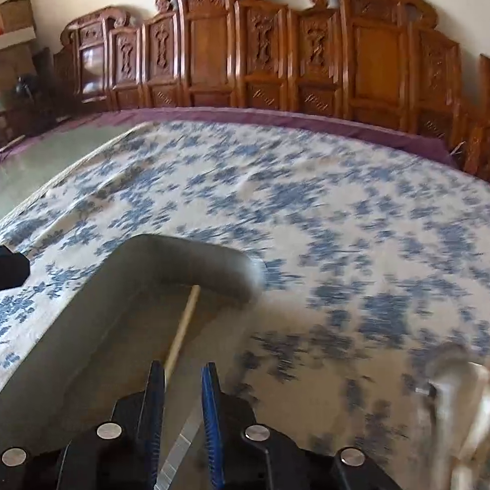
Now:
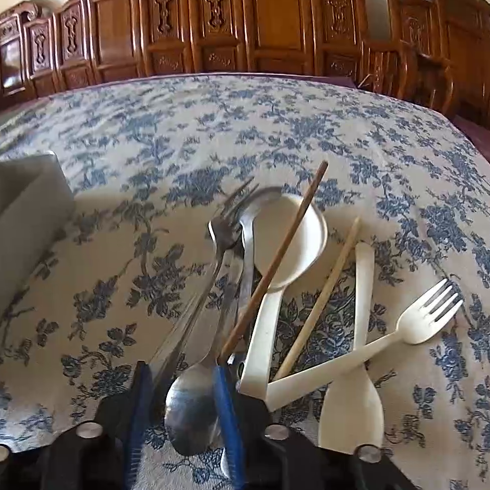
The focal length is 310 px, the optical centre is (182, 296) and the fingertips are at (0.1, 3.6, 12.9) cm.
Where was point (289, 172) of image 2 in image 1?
[454, 310]
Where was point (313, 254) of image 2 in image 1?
[486, 427]
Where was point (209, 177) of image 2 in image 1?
[394, 307]
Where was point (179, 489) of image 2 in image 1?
out of view
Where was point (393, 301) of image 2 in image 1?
out of view
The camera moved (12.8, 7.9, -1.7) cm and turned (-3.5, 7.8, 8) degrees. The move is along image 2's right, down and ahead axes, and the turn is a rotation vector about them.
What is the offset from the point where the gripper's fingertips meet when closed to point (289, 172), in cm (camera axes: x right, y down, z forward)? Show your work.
Same point in image 1: (454, 310)
Lens distortion: too large to triangulate
Estimated depth ≈ 25.8 cm
Right of the camera ≈ 9.9 cm
Down from the camera ≈ -11.4 cm
From the fingertips = (right, down, depth) - fingertips = (9.9, -11.4, 25.8) - (0.1, 3.6, 12.9) = (9.8, -15.0, 12.9) cm
If I closed now, would that point be between the fingertips? no
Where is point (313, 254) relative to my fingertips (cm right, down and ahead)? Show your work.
Same point in image 1: (486, 427)
Lens distortion: too large to triangulate
Estimated depth ≈ 17.0 cm
Right of the camera ≈ 7.7 cm
Down from the camera ≈ -2.5 cm
From the fingertips = (right, down, depth) - fingertips = (7.7, -2.5, 17.0) - (0.1, 3.6, 12.9) = (7.6, -6.1, 4.1) cm
If I closed now, would that point be between the fingertips? no
